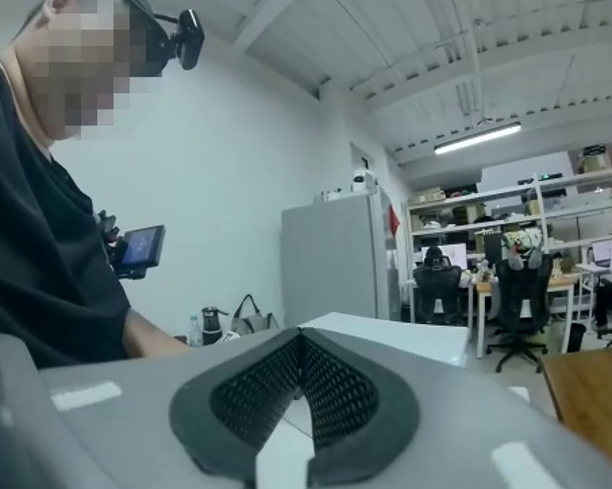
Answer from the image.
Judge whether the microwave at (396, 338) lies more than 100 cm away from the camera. No
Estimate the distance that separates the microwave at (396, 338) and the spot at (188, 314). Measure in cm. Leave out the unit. 84.6
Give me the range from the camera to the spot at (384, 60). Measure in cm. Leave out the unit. 136.5
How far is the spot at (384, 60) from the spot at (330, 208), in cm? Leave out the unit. 163.2
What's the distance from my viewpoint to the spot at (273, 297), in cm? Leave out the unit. 119.0
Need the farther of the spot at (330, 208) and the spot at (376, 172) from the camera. spot at (376, 172)
